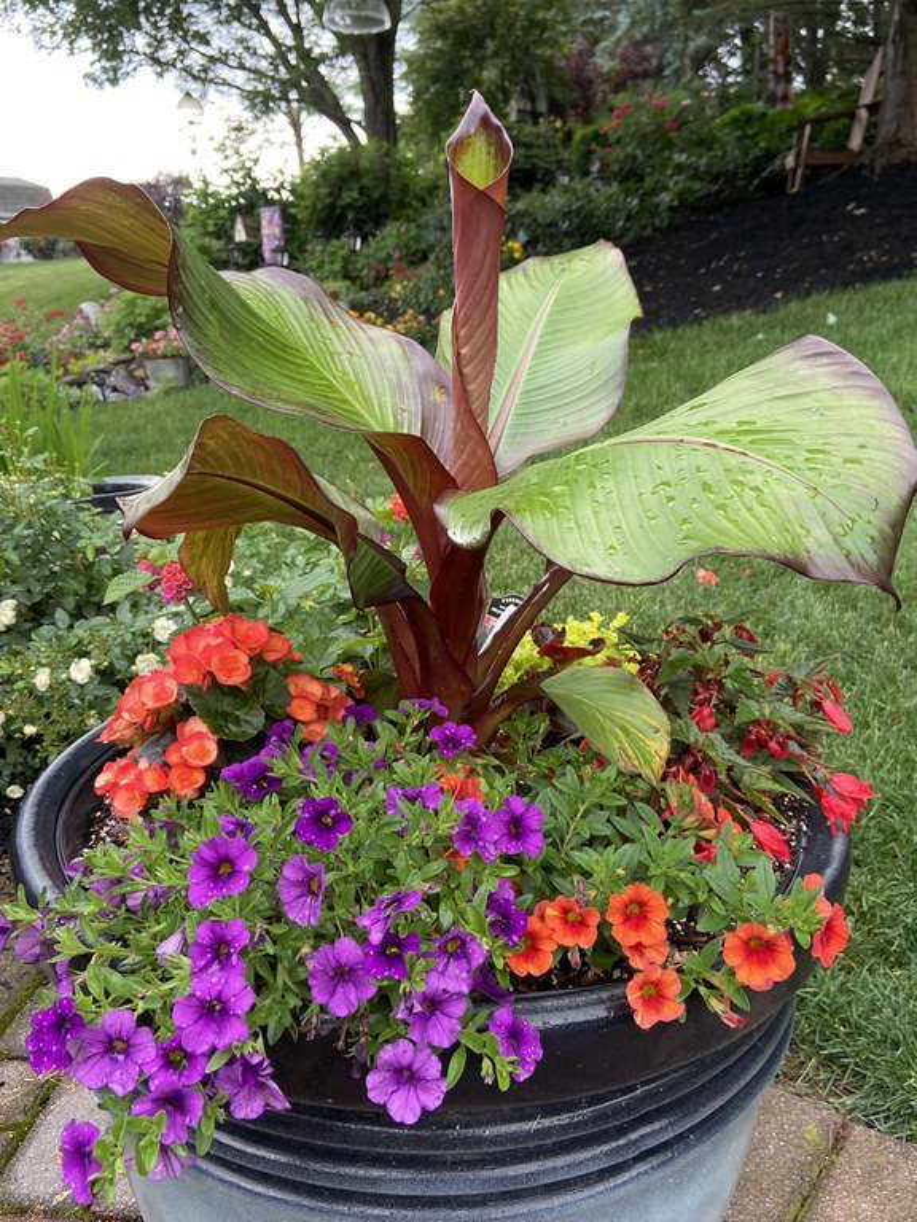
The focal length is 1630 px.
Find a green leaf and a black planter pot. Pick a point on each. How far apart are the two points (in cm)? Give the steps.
Green leaf: at (475, 250), depth: about 111.9 cm
Black planter pot: at (478, 1141), depth: about 104.9 cm
Gap across the image: about 59.0 cm
Depth gap = 111.9 - 104.9 = 7.0 cm
Total distance = sqrt(gap across the image^2 + depth gap^2) = sqrt(59.0^2 + 7.0^2) = 59.4 cm
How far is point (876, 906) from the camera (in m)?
1.506
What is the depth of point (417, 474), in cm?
115.1
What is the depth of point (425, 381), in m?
1.248
